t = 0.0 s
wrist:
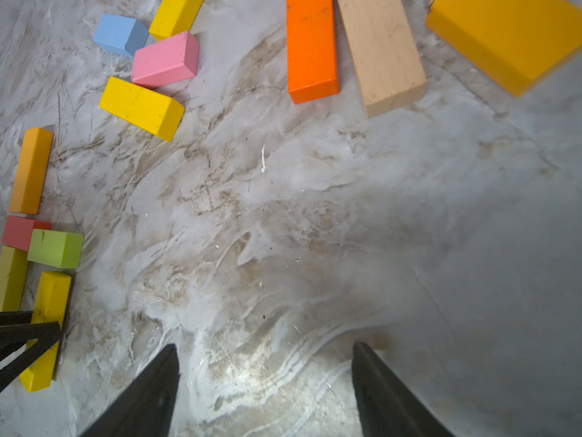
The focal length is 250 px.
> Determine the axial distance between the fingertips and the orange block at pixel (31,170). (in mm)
195 millimetres
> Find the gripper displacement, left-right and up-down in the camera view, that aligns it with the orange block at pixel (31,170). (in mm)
left: 258 millimetres, up: 11 millimetres
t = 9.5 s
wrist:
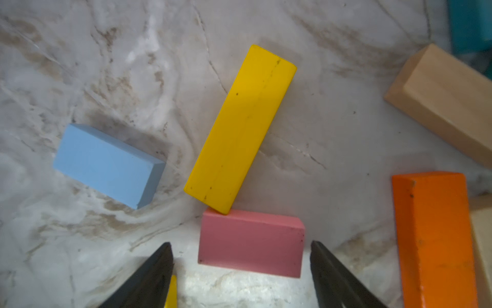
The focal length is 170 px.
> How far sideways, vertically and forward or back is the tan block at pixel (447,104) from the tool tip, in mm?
right: 109 millimetres, up: 68 millimetres, forward: 32 millimetres
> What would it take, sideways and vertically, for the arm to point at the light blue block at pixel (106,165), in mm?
left: 82 millimetres, up: 35 millimetres
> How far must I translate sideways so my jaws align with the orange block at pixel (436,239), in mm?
right: 105 millimetres
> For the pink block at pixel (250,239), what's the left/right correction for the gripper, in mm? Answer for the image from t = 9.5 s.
right: 4 millimetres
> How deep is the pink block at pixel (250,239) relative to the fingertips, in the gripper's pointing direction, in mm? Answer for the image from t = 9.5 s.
5 millimetres
